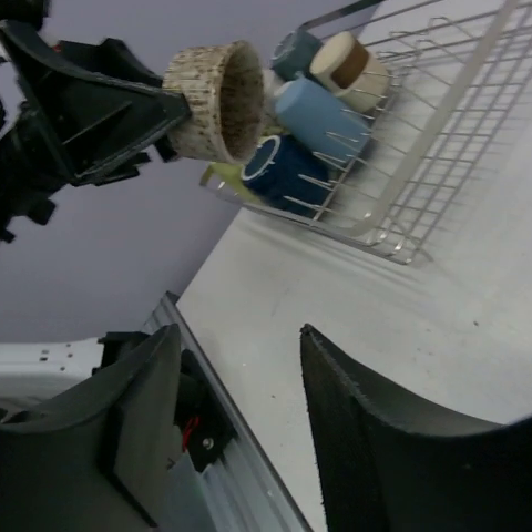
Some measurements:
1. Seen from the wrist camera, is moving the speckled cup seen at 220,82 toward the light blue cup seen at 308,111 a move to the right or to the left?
right
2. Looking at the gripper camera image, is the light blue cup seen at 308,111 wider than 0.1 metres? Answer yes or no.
No.
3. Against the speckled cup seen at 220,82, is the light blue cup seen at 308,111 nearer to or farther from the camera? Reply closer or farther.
farther
